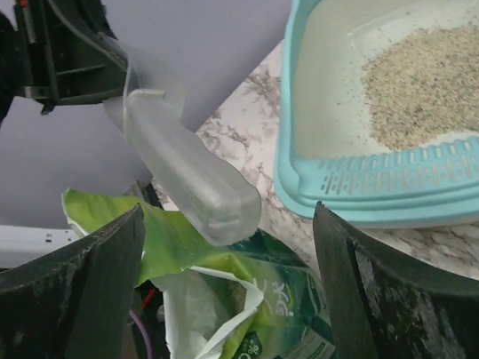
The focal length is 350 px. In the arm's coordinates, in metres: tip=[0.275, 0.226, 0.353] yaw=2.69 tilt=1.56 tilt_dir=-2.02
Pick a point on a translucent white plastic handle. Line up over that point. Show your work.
Translucent white plastic handle: pixel (211, 194)
Going straight down, the gripper lands at: (228, 215)
Error right in the picture ≈ 0.008 m, after correcting for the viewing angle (in raw pixels, the point is left of the landing spot)
Error up in the picture ≈ -0.004 m
Picture right, in the arm's axes = (cos(yaw), sin(yaw)) = (cos(2.69), sin(2.69)) = (-0.900, 0.436)
Picture up, in the arm's axes = (-sin(yaw), cos(yaw)) = (-0.436, -0.900)
Move = error right × picture right + error up × picture up = 0.008 × (-0.900, 0.436) + (-0.004) × (-0.436, -0.900) = (-0.005, 0.007) m
Goal = tip + move = (0.275, 0.226) + (-0.005, 0.007) = (0.270, 0.233) m
Distance to move = √((-0.005)² + 0.007²) = 0.009 m
Lined up before the move (within 0.02 m)? 0.009 < 0.02, so yes
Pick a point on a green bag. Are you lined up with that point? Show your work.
Green bag: pixel (245, 308)
Going straight down, the gripper lands at: (228, 215)
Error right in the picture ≈ -0.093 m, after correcting for the viewing angle (in raw pixels, the point is right of the landing spot)
Error up in the picture ≈ 0.017 m, after correcting for the viewing angle (in raw pixels, the point is below the landing spot)
Picture right, in the arm's axes = (cos(yaw), sin(yaw)) = (cos(2.69), sin(2.69)) = (-0.900, 0.436)
Picture up, in the arm's axes = (-sin(yaw), cos(yaw)) = (-0.436, -0.900)
Move = error right × picture right + error up × picture up = -0.093 × (-0.900, 0.436) + 0.017 × (-0.436, -0.900) = (0.076, -0.056) m
Goal = tip + move = (0.275, 0.226) + (0.076, -0.056) = (0.351, 0.170) m
Distance to move = √(0.076² + (-0.056)²) = 0.094 m
Lined up (within 0.02 m)? 0.094 ≥ 0.02, so no
